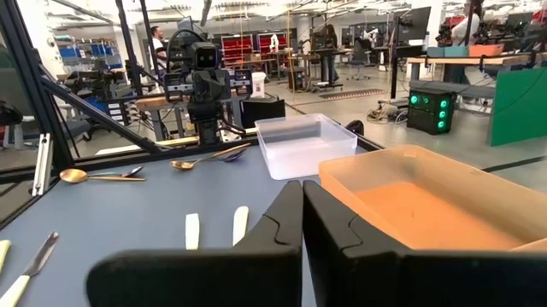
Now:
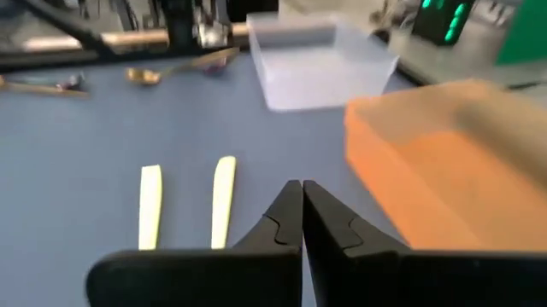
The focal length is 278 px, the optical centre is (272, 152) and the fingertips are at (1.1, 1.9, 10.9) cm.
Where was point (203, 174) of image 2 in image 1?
[226, 219]
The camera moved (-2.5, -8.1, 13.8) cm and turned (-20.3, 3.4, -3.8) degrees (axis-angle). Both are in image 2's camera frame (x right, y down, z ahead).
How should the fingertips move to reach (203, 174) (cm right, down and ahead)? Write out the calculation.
In image 1: (226, 219)
Lens distortion: small
With the camera's turn undone = (226, 219) rotated by (20.3, -3.4, 3.8) degrees = (209, 116)
Shift in y = 116 - 174 = -58 px
Pixels from centre = 116 - 152 = -36 px
Depth = (focal length × move down - pixels from centre × move ahead) / shift = (278 × (-8.1) - (-36) × 13.8) / (-58) = (-2251.8 - (-496.8)) / (-58) = -1755 / (-58) = 30.3 cm
Right of the camera = (x - centre x) × depth / focal length = (203 - 272) × 30.3 / 278 = -7.5 cm
Down from the camera = (y - centre y) × depth / focal length = (174 - 152) × 30.3 / 278 = 2.4 cm
From the fingertips = (right, down, depth) - fingertips = (-7.5, 2.4, 30.3) - (1.1, 1.9, 10.9) = (-8.6, 0.5, 19.4) cm
Would closing now pinch that exact spot? no
